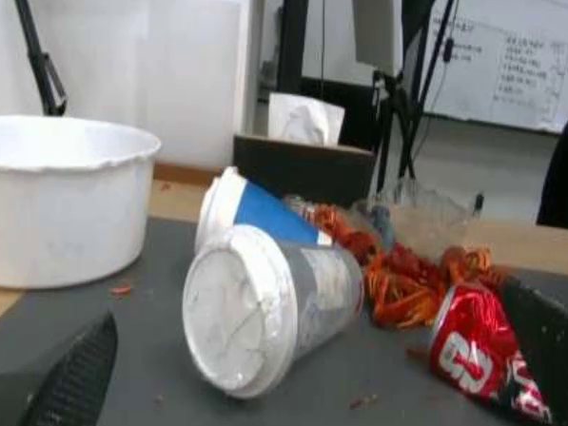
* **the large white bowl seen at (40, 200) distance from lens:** 38.4 cm
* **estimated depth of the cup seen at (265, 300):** 28.5 cm
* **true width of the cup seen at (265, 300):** 11.8 cm
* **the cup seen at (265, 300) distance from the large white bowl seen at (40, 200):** 22.0 cm
